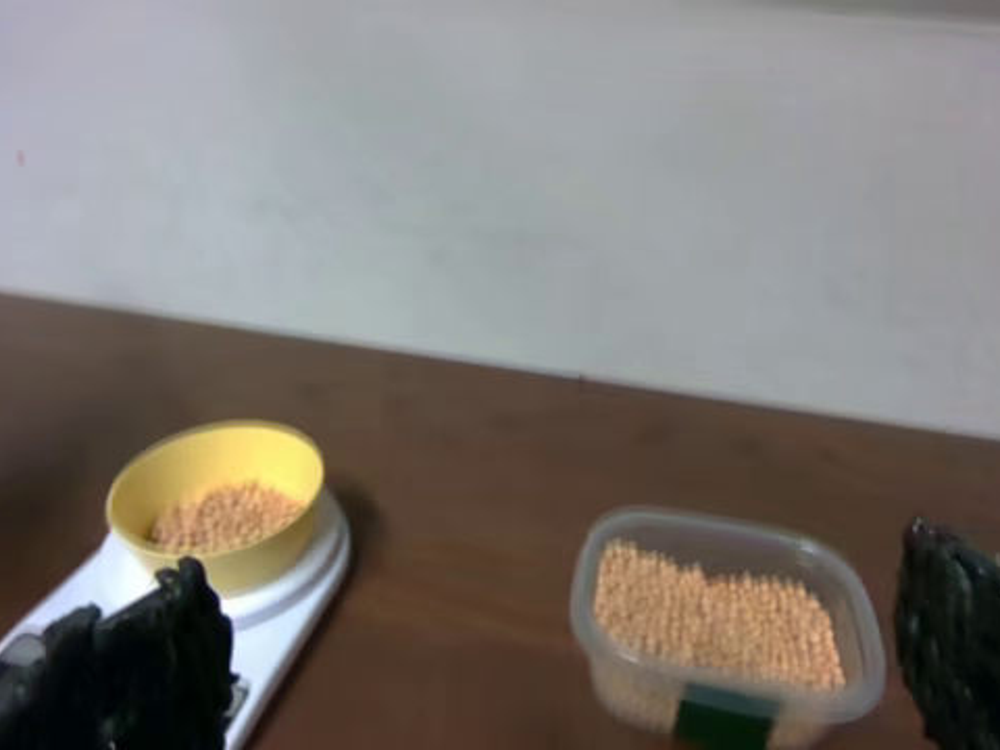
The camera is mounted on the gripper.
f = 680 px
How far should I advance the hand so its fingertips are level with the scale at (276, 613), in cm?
About 22.4 centimeters along the axis.
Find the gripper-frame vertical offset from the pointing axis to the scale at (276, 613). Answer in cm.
Shift 21.9 centimeters down.
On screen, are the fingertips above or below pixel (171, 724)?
In the picture, the fingertips are above pixel (171, 724).
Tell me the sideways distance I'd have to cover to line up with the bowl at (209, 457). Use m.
From here, 0.219 meters left.
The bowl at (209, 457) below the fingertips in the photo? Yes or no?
No.
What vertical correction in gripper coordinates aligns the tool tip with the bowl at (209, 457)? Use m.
The gripper should go 0.164 meters down.
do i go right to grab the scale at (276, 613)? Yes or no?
no
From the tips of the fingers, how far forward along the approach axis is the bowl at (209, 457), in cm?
Something like 30.6 centimeters.
